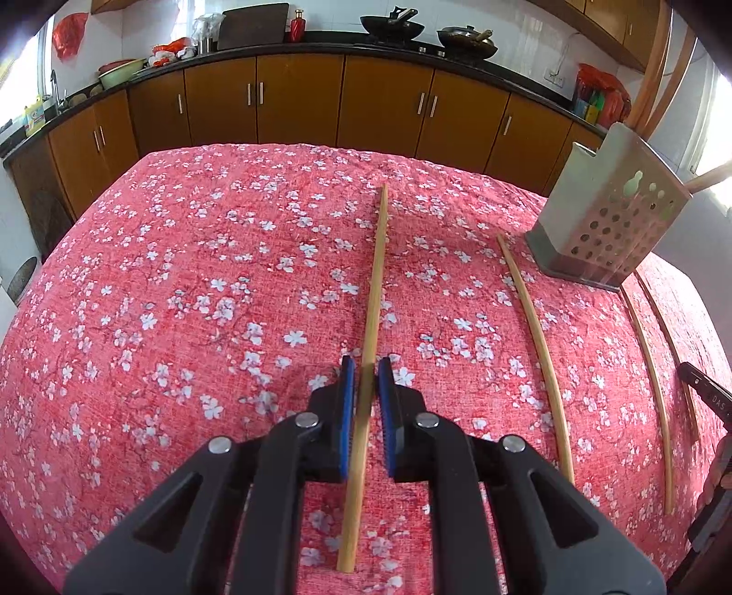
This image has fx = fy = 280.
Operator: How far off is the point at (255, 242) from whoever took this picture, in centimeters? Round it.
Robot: 17 cm
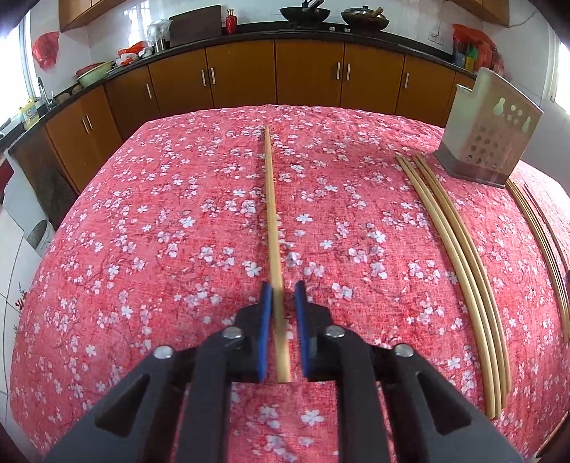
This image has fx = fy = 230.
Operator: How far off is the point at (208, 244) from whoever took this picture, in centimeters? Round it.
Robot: 15 cm
